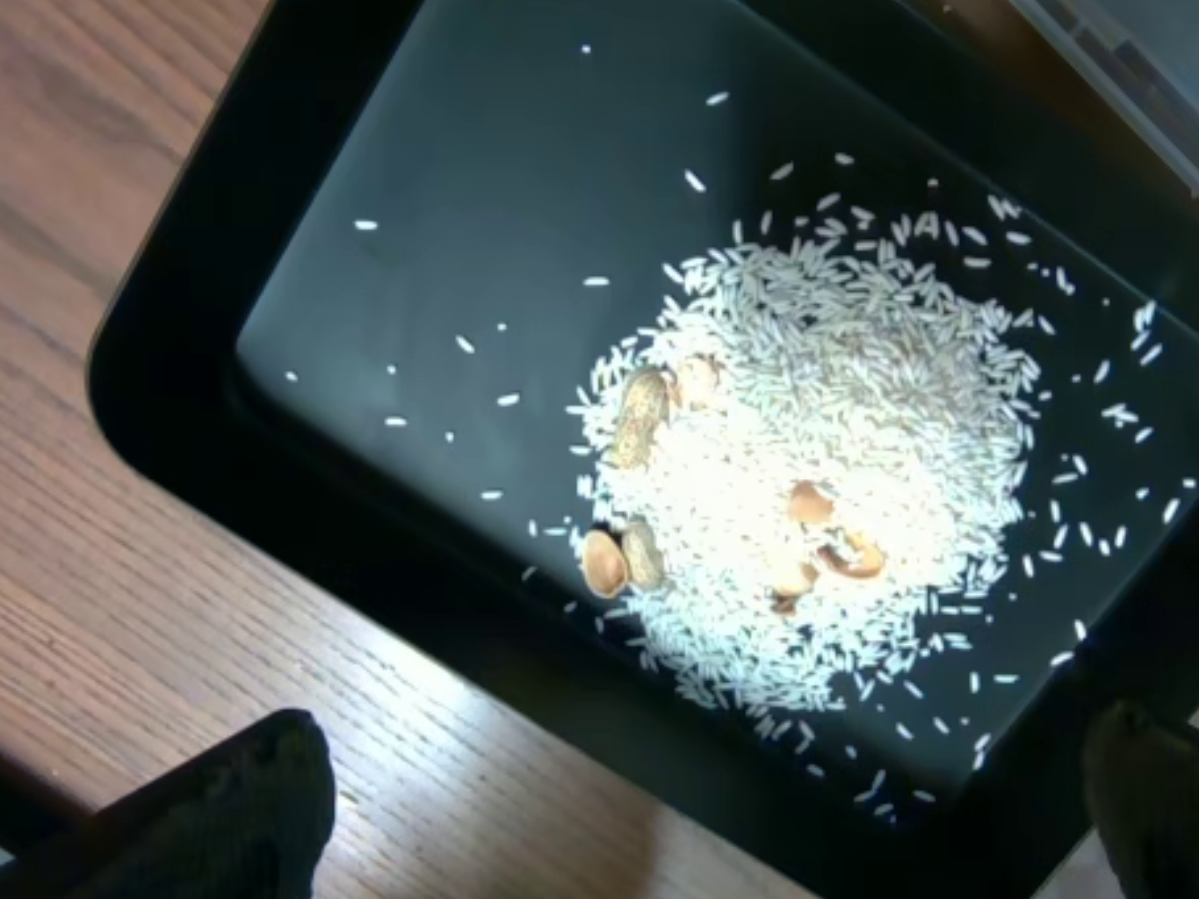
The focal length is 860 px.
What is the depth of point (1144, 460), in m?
0.237
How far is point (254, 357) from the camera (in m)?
0.240
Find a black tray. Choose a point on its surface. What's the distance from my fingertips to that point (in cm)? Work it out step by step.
Where the fingertips would meet: at (693, 753), depth ~ 9.5 cm
Black tray: at (541, 122), depth ~ 22.4 cm
Forward = object depth - fingertip depth = 22.4 - 9.5 = 12.9 cm
Right of the fingertips ~ -4.1 cm
Down from the fingertips ~ -12.0 cm
Distance = sqrt(forward**2 + right**2 + down**2) = sqrt(12.9**2 + (-4.1)**2 + (-12.0)**2) = 18.1 cm
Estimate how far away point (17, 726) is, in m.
0.267
